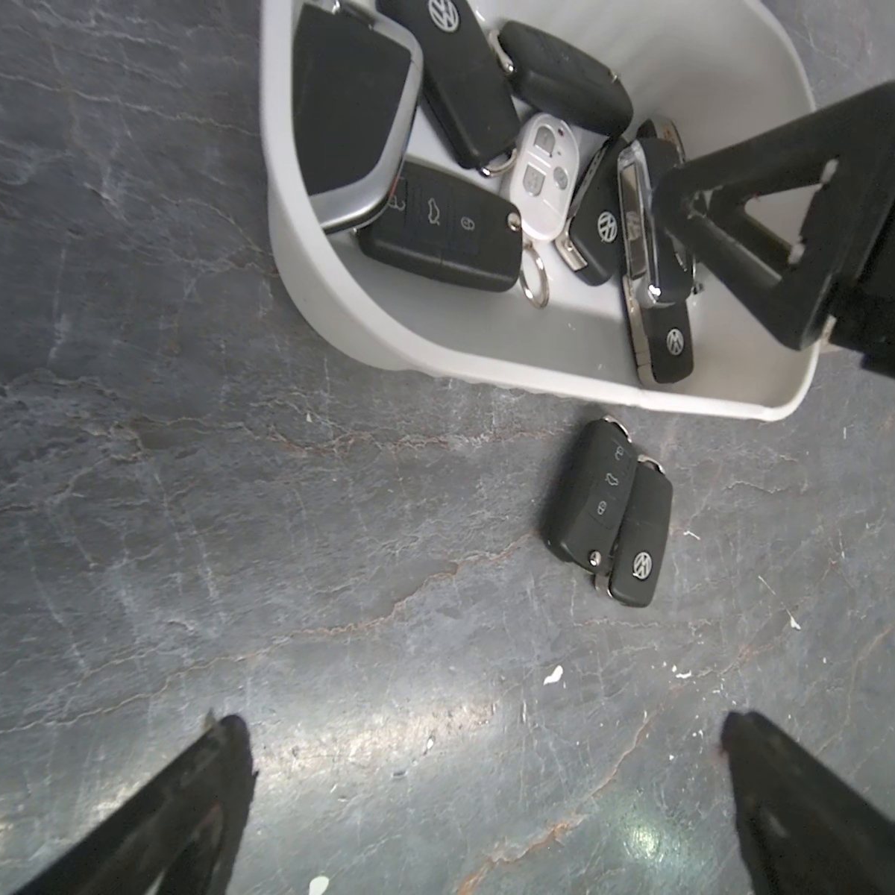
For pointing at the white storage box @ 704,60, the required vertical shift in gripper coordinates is up.
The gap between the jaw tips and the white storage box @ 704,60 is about 27.7 cm.
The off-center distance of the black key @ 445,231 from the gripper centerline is 1.5 cm to the left.
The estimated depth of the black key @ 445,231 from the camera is 18.0 cm.
